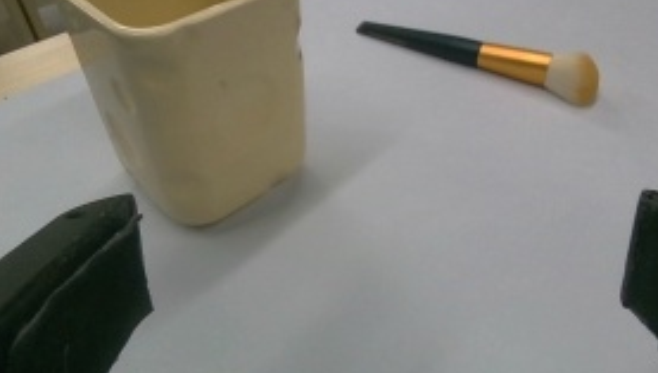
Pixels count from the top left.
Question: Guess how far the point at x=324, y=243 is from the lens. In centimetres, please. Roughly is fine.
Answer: It's roughly 25 centimetres from the lens.

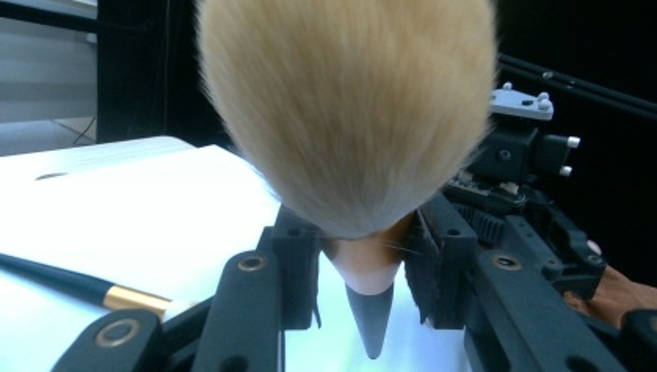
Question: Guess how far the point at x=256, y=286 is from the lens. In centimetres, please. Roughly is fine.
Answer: It's roughly 6 centimetres from the lens.

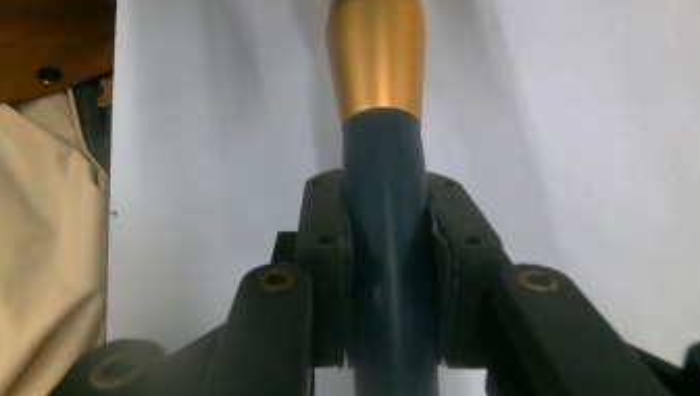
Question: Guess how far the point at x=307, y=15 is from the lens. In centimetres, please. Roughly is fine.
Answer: It's roughly 17 centimetres from the lens.

